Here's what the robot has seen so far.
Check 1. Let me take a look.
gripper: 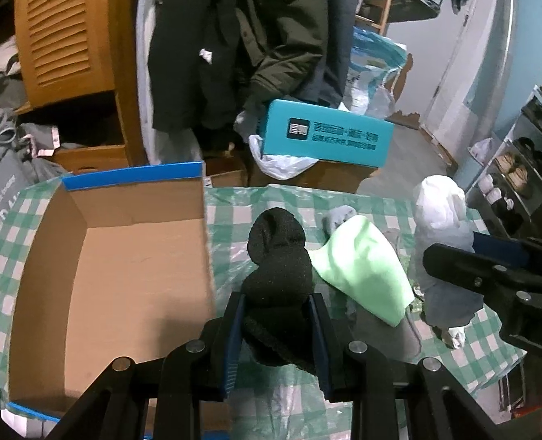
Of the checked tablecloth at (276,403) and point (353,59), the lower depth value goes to the checked tablecloth at (276,403).
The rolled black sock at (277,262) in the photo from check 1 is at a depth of 12.6 cm.
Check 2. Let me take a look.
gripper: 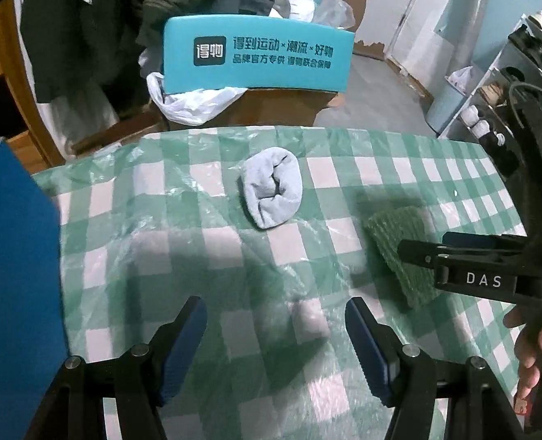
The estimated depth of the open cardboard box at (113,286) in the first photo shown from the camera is 29.1 cm.
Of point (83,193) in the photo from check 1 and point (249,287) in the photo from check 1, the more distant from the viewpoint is point (83,193) in the photo from check 1.
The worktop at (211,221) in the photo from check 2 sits 20.3 cm from the camera.
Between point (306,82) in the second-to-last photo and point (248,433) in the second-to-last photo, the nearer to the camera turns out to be point (248,433) in the second-to-last photo.
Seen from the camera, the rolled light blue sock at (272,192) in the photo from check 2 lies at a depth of 19.1 cm.
